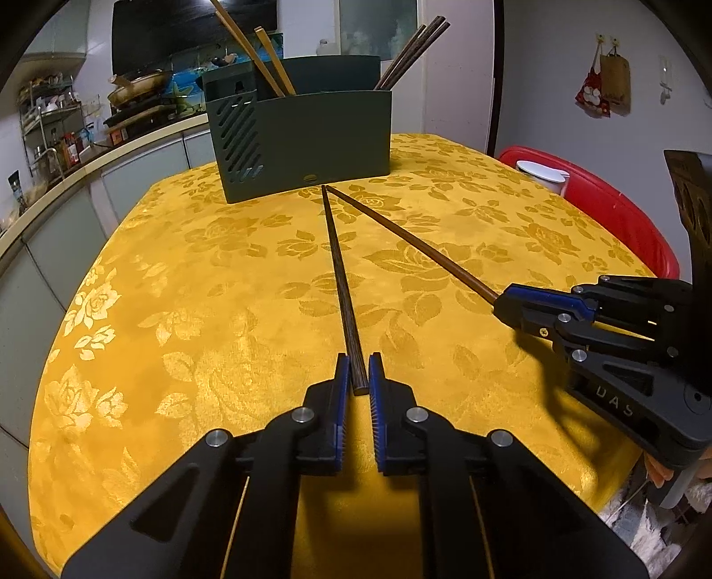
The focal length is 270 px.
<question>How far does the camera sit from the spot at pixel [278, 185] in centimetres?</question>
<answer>29.2</answer>
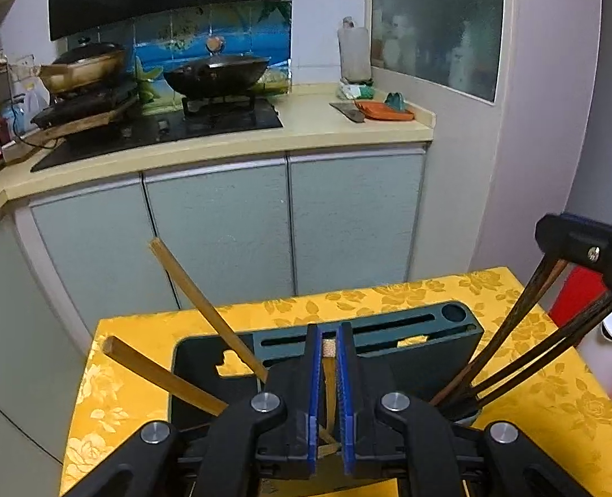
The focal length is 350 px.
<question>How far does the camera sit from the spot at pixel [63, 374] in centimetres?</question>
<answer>88.9</answer>
